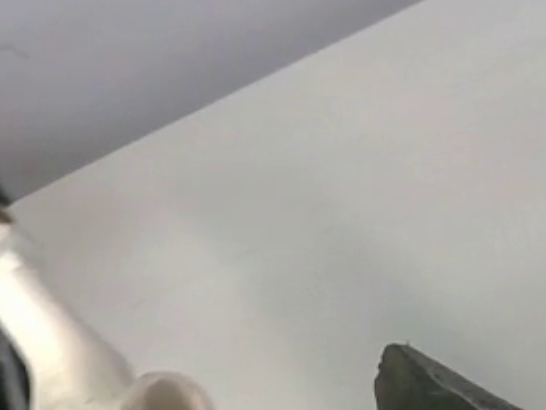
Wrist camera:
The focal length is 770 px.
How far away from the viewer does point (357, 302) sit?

0.579 meters

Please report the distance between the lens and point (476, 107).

0.716 meters

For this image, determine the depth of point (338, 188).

0.678 meters

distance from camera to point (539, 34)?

0.776 meters

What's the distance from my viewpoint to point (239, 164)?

0.732 meters

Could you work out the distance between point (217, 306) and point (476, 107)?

0.297 meters

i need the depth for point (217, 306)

0.604 meters

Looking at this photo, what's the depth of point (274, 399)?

0.529 meters

